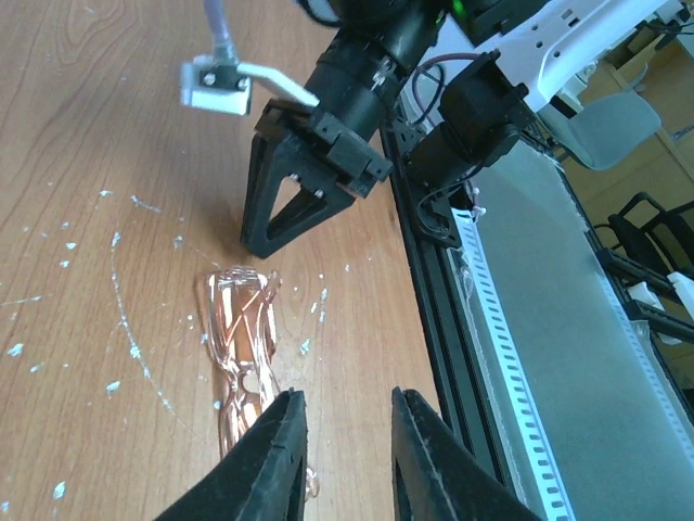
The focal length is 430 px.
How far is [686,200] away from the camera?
2797 mm

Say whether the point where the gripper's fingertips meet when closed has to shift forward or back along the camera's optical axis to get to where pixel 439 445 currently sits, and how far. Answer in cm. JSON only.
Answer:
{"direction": "back", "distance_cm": 2.8}

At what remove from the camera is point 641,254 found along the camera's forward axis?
2.447 m

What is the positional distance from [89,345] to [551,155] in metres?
1.016

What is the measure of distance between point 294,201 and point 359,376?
0.137 m

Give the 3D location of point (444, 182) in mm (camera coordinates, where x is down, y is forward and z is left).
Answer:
(-90, 483, -115)

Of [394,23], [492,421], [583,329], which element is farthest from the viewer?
[583,329]

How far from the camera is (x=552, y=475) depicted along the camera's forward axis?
380 millimetres

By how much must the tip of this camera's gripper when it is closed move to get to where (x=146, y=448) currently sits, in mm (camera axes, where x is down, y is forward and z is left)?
(59, 116, 100)

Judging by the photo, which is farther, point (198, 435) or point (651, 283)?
point (651, 283)

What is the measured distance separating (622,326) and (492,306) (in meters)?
0.363

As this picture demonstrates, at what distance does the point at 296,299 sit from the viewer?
0.318 metres

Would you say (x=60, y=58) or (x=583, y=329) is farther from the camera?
(x=583, y=329)

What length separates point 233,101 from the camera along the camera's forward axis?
0.783 feet

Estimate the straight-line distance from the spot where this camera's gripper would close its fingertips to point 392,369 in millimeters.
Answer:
250

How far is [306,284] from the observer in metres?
0.330

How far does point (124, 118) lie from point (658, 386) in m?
0.779

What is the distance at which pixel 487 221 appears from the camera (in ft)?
1.903

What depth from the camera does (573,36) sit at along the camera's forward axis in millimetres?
357

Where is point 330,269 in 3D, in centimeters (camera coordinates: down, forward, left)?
(0.7, 35.4, 1.1)

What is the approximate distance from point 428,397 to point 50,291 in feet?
0.896

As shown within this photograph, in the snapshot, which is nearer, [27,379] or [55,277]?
[27,379]

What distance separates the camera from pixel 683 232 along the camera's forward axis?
258.4cm

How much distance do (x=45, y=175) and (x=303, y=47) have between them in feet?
1.237

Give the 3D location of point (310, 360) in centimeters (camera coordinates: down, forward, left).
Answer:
(6.9, 29.6, 2.3)

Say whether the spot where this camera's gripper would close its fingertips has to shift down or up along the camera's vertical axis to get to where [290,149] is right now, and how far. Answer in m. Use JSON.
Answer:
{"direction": "up", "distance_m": 0.102}

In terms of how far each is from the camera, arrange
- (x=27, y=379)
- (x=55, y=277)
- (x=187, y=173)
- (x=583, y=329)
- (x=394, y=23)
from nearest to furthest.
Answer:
1. (x=27, y=379)
2. (x=55, y=277)
3. (x=394, y=23)
4. (x=187, y=173)
5. (x=583, y=329)
